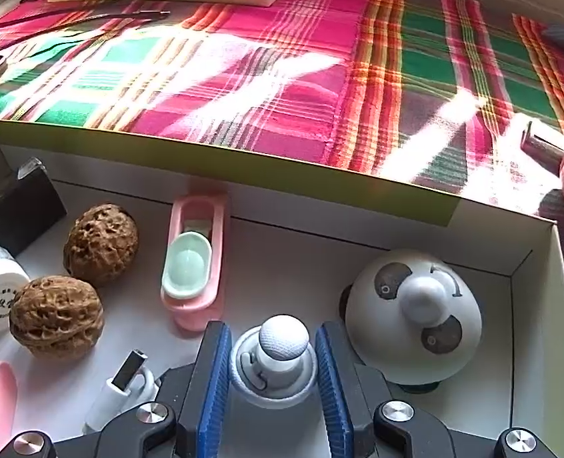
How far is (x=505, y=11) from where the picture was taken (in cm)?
33.6

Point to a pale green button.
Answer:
[195, 268]

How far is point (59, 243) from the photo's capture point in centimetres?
14.9

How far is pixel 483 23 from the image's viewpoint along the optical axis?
0.30 metres

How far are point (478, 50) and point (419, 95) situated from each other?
0.341 feet

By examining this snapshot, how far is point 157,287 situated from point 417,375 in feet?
0.30

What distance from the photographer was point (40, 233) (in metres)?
0.15

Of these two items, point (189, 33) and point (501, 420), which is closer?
point (501, 420)

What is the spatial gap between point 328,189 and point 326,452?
8.3 cm

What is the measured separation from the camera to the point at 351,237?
147 millimetres

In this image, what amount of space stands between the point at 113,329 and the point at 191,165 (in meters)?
0.06

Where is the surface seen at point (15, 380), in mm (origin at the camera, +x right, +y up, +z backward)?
(-91, -52, -112)

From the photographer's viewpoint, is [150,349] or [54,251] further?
[54,251]

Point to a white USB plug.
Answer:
(119, 387)

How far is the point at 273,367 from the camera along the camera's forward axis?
0.10 metres

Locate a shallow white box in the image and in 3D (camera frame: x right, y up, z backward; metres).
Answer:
(549, 318), at (0.086, -0.028, -0.109)

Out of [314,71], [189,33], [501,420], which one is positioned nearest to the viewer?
[501,420]

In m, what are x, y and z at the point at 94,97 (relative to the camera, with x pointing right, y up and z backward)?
(-0.108, 0.077, -0.211)

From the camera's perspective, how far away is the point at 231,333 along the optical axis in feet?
0.40

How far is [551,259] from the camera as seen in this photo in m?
0.11
